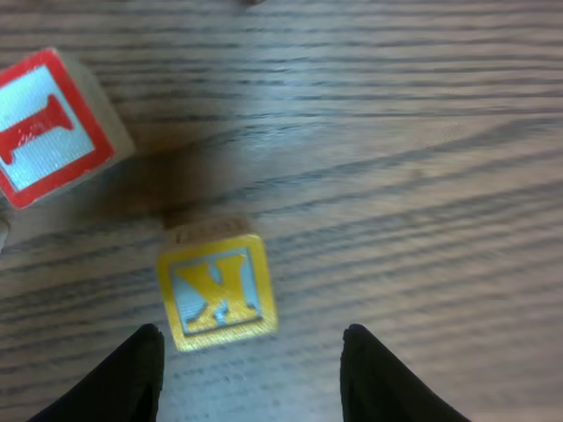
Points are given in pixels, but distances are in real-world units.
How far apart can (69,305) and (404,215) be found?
12.3 cm

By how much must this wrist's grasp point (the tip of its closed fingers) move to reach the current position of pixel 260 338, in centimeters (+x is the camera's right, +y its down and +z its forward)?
(0.2, 1.3, 4.7)

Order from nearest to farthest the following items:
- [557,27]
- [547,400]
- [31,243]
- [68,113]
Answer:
[68,113] < [31,243] < [557,27] < [547,400]

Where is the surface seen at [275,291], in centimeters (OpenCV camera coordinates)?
(-0.3, 2.9, 13.9)

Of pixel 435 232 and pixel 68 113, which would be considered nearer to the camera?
pixel 68 113

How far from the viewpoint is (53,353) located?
0.127 meters

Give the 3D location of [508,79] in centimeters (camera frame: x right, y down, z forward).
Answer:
(8.0, -4.7, 14.1)

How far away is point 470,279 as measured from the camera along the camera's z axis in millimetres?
154

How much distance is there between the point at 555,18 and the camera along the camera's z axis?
14.0cm

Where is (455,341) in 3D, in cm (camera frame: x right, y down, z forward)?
(6.9, 5.2, 15.8)

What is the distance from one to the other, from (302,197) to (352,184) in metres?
0.019

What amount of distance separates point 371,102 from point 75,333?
13.0 cm

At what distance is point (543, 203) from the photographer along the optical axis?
0.154 m

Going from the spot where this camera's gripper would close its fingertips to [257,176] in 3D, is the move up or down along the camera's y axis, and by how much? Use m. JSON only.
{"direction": "up", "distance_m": 0.046}

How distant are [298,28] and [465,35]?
0.058 m

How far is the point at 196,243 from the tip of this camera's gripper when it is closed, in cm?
3.0

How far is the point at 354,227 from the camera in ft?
0.460

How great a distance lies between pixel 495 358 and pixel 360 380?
0.112m

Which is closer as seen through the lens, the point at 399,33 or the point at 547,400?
the point at 399,33

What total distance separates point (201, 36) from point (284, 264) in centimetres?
8.1

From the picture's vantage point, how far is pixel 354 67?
130mm

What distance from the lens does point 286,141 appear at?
13.0 cm

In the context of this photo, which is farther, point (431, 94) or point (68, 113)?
point (431, 94)

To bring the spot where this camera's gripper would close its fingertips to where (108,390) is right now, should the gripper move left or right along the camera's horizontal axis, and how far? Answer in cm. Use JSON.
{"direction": "left", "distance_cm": 1.9}

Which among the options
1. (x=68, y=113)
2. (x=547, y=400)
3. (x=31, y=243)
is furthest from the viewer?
(x=547, y=400)

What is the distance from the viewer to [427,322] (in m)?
0.154

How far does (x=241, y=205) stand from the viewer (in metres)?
0.131
